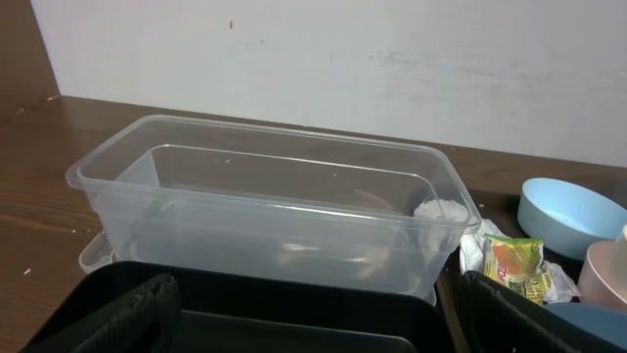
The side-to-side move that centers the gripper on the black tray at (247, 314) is fifty-seven millimetres left.
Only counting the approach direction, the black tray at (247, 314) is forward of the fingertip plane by one hundred eighteen millimetres.
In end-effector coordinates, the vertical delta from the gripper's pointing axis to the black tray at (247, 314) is one hundred forty-nine millimetres down.
